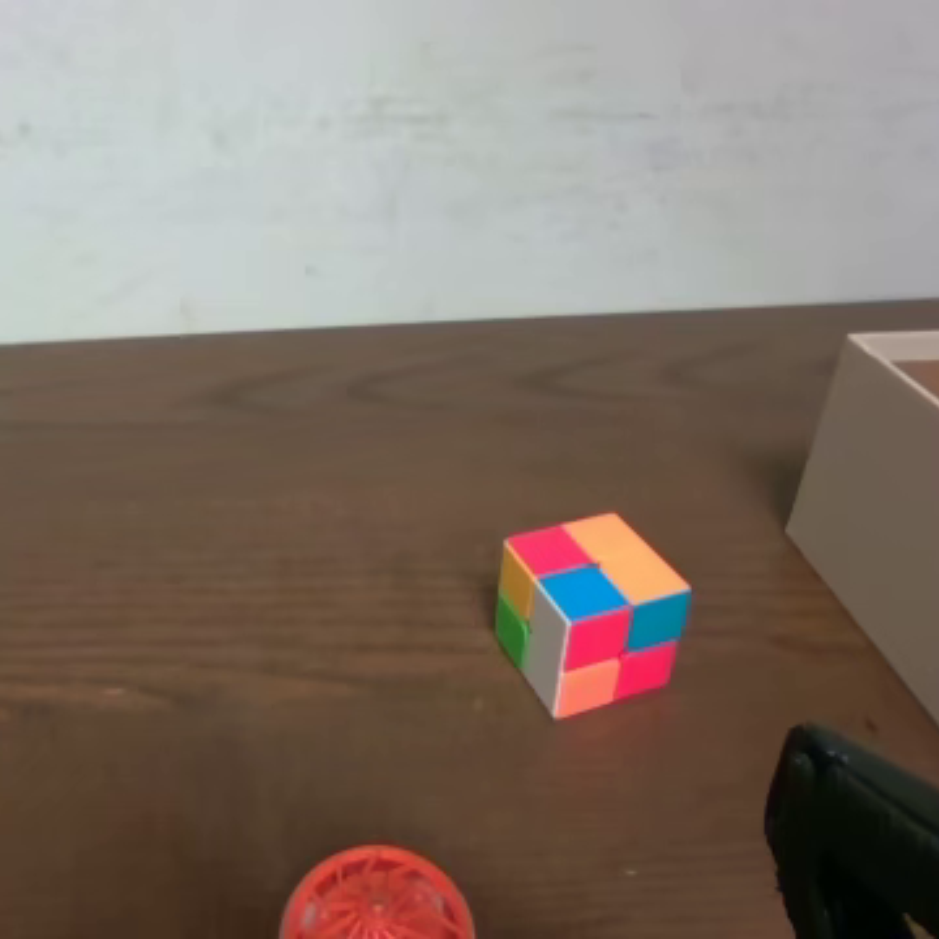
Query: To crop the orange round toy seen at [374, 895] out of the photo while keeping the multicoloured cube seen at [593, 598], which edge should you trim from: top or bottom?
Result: bottom
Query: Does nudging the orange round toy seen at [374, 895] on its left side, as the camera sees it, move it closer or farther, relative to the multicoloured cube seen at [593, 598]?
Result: closer
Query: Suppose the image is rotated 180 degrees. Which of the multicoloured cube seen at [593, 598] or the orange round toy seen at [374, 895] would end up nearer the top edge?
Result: the orange round toy
